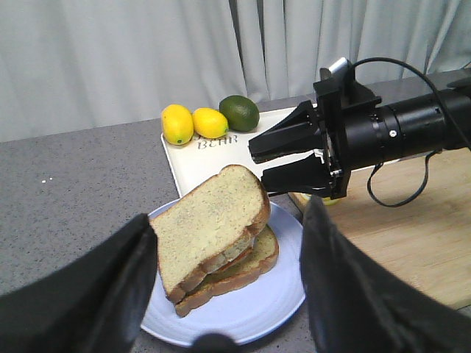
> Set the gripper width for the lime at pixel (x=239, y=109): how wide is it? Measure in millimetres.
I'd estimate 61 millimeters.
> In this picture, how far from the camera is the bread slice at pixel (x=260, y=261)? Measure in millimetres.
That's 410 millimeters.
